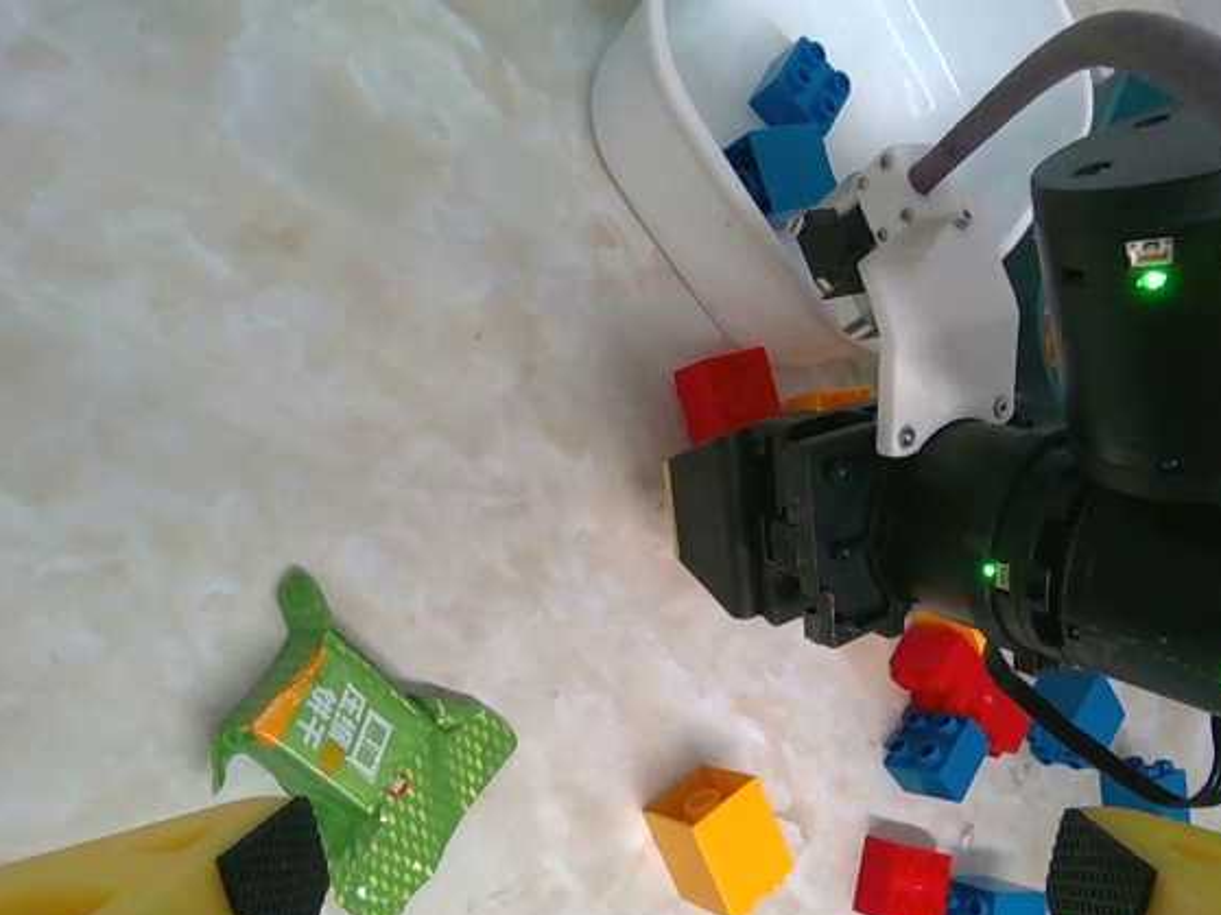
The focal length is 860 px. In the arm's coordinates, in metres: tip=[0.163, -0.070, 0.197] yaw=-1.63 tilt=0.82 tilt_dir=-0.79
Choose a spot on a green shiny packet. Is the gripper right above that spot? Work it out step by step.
Green shiny packet: at (357, 743)
Spot straight below the gripper: (321, 716)
Gap right in the picture ≈ 0.009 m
Gap up in the picture ≈ -0.007 m
Picture right, in the arm's axes = (cos(yaw), sin(yaw)) = (cos(-1.63), sin(-1.63)) = (-0.059, -0.998)
Picture up, in the arm's axes = (-sin(yaw), cos(yaw)) = (0.998, -0.059)
Move = gap right × picture right + gap up × picture up = 0.009 × (-0.059, -0.998) + (-0.007) × (0.998, -0.059) = (-0.008, -0.009) m
Goal = tip + move = (0.163, -0.070) + (-0.008, -0.009) = (0.155, -0.079) m
Length of the move = √((-0.008)² + (-0.009)²) = 0.012 m
Lined up (within 0.02 m)? 0.012 < 0.02, so yes
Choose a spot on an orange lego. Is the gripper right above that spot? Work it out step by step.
Orange lego: at (717, 841)
Spot straight below the gripper: (321, 716)
Gap right in the picture ≈ 0.126 m
Gap up in the picture ≈ -0.046 m
Picture right, in the arm's axes = (cos(yaw), sin(yaw)) = (cos(-1.63), sin(-1.63)) = (-0.059, -0.998)
Picture up, in the arm's axes = (-sin(yaw), cos(yaw)) = (0.998, -0.059)
Move = gap right × picture right + gap up × picture up = 0.126 × (-0.059, -0.998) + (-0.046) × (0.998, -0.059) = (-0.053, -0.123) m
Goal = tip + move = (0.163, -0.070) + (-0.053, -0.123) = (0.110, -0.193) m
Length of the move = √((-0.053)² + (-0.123)²) = 0.134 m
Lined up (within 0.02 m)? 0.134 ≥ 0.02, so no
